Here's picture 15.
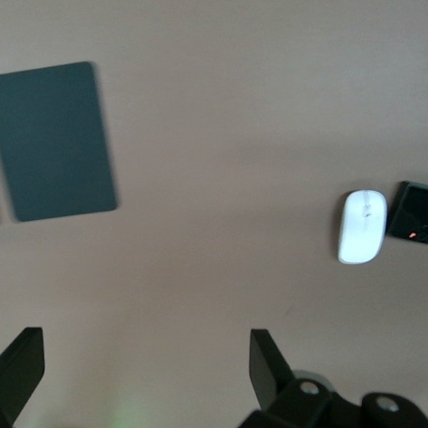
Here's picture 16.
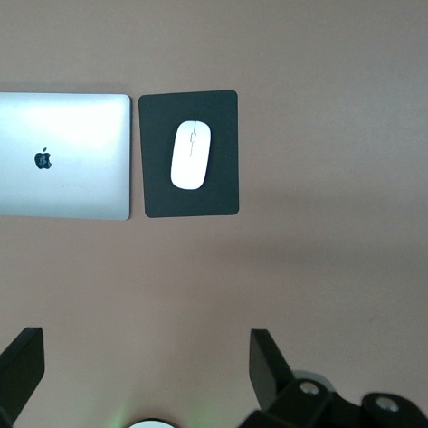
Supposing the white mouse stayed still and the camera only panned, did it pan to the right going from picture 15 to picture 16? Yes.
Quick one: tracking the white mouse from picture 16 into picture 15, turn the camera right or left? Right.
